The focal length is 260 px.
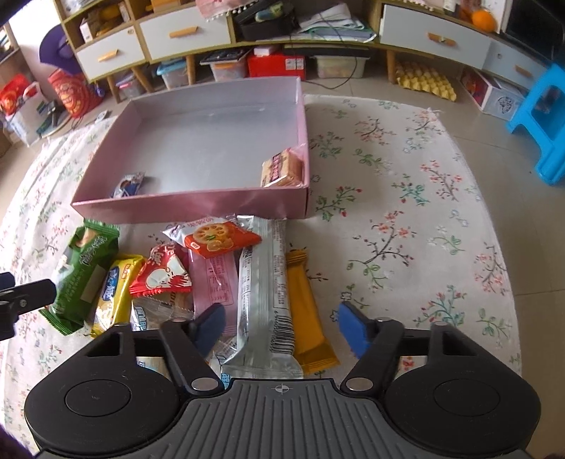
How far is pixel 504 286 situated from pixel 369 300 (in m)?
0.143

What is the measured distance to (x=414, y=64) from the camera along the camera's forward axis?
885 millimetres

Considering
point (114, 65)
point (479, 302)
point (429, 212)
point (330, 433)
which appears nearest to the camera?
point (330, 433)

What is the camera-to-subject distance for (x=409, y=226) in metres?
0.225

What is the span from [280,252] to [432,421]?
0.522 feet

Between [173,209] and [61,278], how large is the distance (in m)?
0.127

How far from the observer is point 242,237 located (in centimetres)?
18.7

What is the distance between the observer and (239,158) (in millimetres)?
277

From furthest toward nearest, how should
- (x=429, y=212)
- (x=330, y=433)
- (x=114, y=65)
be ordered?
(x=114, y=65), (x=429, y=212), (x=330, y=433)

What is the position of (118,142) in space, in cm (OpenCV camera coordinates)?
(-21.7, -13.4, 27.9)

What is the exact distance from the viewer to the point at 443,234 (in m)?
0.218

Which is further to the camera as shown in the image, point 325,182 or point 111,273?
point 325,182

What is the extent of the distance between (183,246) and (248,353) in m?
0.089

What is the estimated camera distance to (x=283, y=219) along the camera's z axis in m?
0.229

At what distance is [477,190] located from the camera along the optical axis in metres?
0.236

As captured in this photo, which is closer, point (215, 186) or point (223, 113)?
point (215, 186)

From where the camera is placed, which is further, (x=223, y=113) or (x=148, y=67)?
(x=148, y=67)

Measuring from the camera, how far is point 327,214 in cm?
23.7

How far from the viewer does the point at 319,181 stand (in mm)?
255

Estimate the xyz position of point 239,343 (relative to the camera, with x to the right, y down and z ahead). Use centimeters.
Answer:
(-2.6, 6.0, 14.9)

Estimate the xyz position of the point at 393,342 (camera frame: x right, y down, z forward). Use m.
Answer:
(0.035, 0.031, 0.074)

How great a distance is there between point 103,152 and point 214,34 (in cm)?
81.3

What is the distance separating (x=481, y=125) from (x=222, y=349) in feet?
3.883
